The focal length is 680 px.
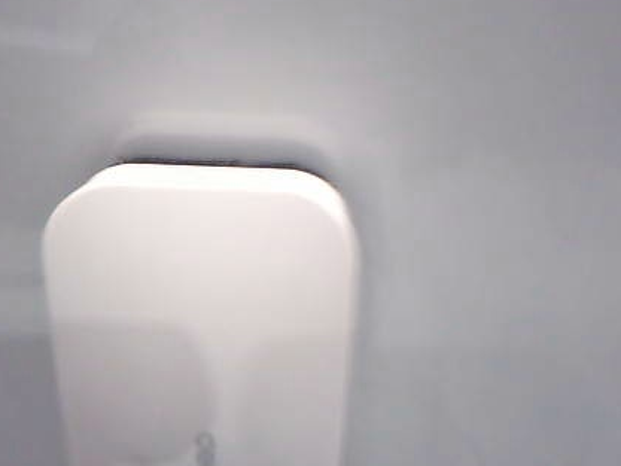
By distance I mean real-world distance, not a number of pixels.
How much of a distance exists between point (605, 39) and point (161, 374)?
0.367ft

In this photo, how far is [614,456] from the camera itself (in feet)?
0.60

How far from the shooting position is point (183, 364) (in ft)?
0.45

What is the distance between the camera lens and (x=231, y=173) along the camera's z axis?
13.4 centimetres

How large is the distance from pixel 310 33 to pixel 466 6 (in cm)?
3.1

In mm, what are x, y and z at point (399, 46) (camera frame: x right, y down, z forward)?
(18, -37, 135)

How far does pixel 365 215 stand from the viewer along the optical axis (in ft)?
0.50

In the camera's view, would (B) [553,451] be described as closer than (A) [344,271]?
No

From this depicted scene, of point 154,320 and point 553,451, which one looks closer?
point 154,320

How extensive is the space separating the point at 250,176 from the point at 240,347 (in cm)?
3.4

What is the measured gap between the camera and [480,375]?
172 millimetres

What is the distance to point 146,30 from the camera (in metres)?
0.13

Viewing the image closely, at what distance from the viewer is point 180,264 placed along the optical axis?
127 millimetres

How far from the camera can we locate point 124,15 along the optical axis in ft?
0.43

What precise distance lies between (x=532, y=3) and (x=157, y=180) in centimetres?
8.0

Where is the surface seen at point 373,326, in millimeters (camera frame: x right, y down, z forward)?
(15, 23, 164)

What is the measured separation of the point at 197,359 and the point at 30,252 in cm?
4.8

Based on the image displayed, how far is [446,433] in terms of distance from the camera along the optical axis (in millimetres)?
180

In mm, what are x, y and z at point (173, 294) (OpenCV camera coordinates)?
(-26, 12, 130)

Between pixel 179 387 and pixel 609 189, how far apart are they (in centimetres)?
10.3
